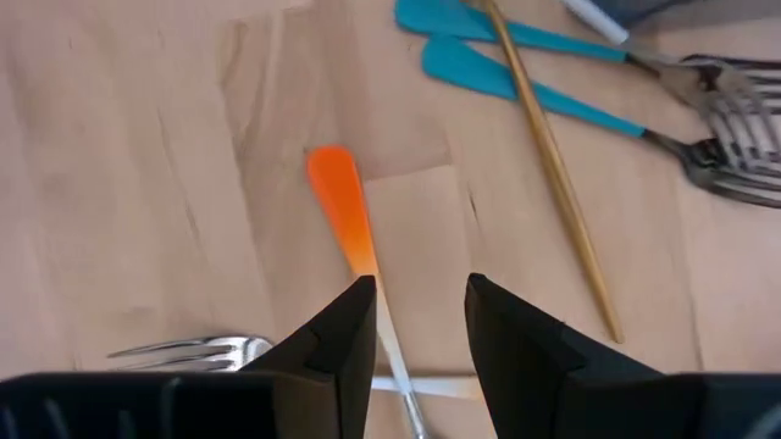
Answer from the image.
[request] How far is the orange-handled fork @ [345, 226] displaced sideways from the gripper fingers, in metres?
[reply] Compared with the fingertips, the orange-handled fork @ [345, 226] sits off to the side by 0.029 m to the left.
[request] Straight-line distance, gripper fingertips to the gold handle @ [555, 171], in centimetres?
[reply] Right now, the gold handle @ [555, 171] is 9.4 cm from the gripper tips.
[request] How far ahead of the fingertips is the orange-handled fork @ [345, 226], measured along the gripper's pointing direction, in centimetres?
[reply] In the gripper's forward direction, the gap from the tips to the orange-handled fork @ [345, 226] measures 6.5 cm.
